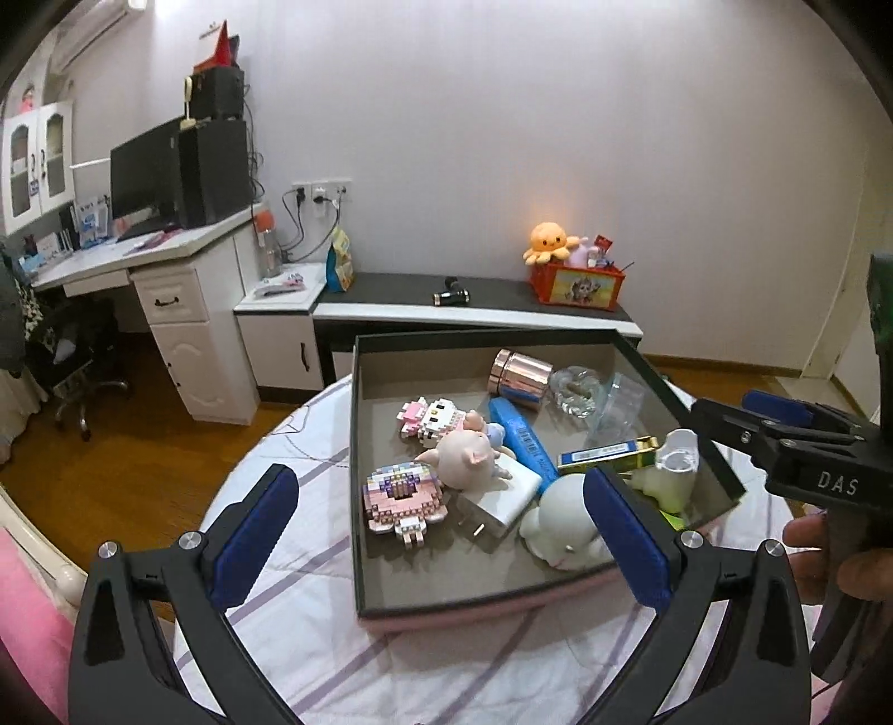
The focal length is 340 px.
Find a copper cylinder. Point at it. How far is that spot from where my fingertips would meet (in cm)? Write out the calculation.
Where the fingertips would meet: at (437, 456), depth ≈ 13.1 cm
Copper cylinder: at (519, 378), depth ≈ 30.2 cm
Forward = object depth - fingertip depth = 30.2 - 13.1 = 17.1 cm
Right of the fingertips ≈ 7.3 cm
Down from the fingertips ≈ -2.4 cm
Total distance = sqrt(forward^2 + right^2 + down^2) = sqrt(17.1^2 + 7.3^2 + (-2.4)^2) = 18.7 cm
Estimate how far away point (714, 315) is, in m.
1.45
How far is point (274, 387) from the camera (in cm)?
125.6
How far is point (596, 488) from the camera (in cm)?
9.8
